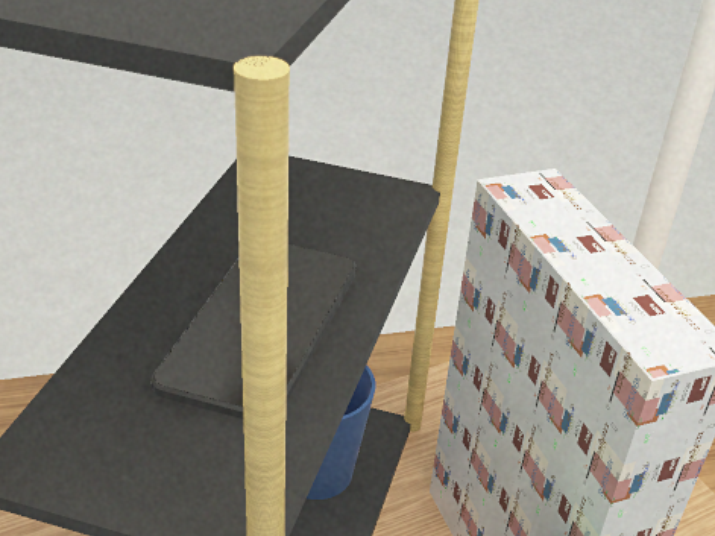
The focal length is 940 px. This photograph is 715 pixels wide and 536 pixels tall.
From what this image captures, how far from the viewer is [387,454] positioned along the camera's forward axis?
781mm

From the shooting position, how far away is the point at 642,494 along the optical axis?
503mm

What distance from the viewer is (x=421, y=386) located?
0.79m

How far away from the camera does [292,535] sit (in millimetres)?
709

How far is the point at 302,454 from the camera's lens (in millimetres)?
463

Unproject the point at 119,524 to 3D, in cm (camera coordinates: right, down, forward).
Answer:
(-10.8, 11.6, 42.3)

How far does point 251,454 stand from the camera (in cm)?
35.1

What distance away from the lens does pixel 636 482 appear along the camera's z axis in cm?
49.3

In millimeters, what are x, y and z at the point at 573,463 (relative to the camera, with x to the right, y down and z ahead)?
(123, 112, 529)

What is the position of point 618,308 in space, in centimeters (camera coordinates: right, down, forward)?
(13.7, 2.2, 48.7)

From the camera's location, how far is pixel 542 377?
547 mm

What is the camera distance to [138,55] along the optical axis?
277 mm
